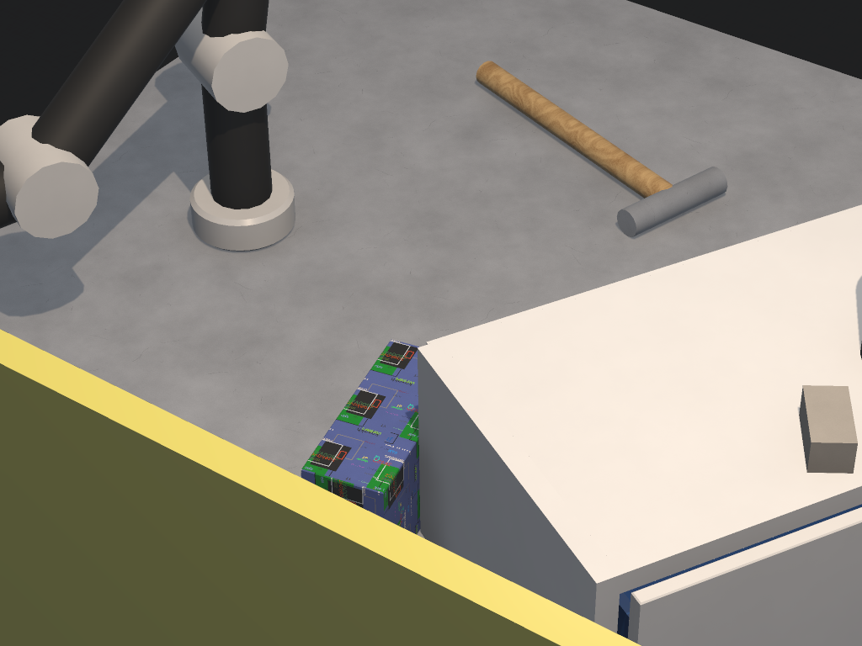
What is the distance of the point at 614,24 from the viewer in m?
2.228

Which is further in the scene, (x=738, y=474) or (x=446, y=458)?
(x=446, y=458)

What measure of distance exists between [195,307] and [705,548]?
24.97 inches

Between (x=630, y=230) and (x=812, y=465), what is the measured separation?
1.779 feet

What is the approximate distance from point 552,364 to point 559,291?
365mm

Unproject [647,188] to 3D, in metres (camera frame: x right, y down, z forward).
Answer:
(0.197, -0.122, 1.968)

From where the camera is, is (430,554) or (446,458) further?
(446,458)

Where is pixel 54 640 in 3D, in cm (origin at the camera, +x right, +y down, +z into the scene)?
(-21.2, 17.9, 121.9)

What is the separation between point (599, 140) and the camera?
6.624 feet

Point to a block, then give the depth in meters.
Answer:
[827,429], 1.427 meters

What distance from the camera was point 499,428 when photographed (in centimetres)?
147.0

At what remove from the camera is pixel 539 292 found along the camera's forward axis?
74.10 inches

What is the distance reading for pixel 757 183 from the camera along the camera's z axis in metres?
2.006

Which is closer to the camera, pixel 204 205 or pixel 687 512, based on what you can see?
pixel 687 512

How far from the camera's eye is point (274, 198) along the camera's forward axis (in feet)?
6.348

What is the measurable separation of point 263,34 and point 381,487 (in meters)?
0.459

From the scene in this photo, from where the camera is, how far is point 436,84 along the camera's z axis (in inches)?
84.36

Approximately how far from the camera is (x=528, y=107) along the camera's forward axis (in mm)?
2076
